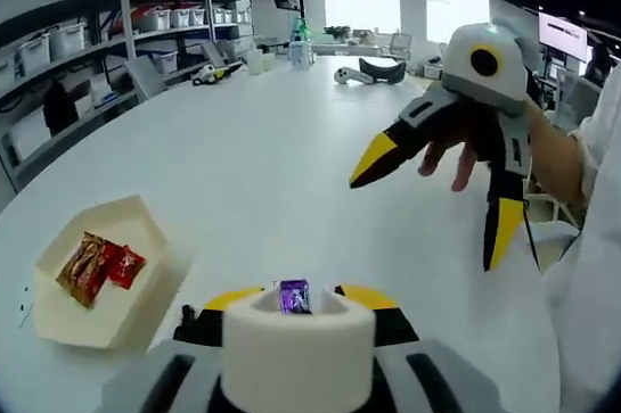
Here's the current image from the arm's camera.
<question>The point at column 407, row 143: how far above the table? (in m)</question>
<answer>0.097 m.</answer>
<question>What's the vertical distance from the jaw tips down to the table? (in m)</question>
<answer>0.063 m.</answer>
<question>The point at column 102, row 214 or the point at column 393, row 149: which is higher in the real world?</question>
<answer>The point at column 393, row 149.</answer>
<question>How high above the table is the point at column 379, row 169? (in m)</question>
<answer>0.080 m.</answer>
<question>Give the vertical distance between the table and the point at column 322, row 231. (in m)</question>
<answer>0.000 m.</answer>
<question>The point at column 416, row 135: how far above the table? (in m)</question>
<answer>0.103 m.</answer>
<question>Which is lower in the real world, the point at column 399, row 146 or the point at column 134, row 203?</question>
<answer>The point at column 134, row 203.</answer>
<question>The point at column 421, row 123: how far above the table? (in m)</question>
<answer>0.111 m.</answer>
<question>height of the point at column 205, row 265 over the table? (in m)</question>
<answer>0.000 m.</answer>
